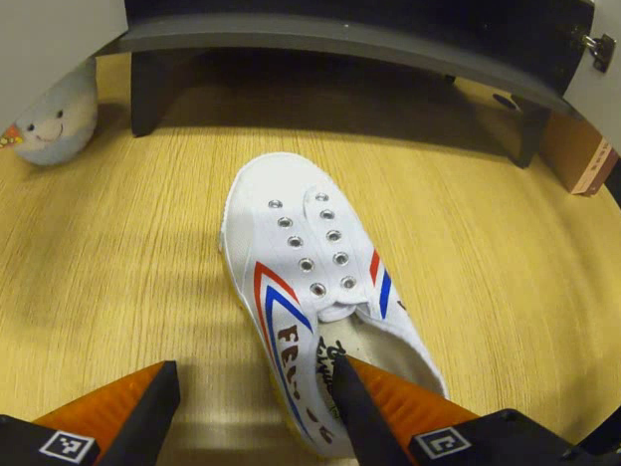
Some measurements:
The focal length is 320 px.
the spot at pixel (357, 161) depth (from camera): 312 mm
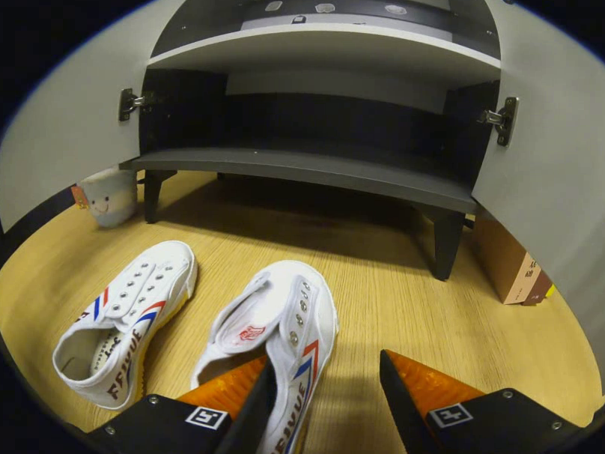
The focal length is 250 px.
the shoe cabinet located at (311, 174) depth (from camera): 233 mm
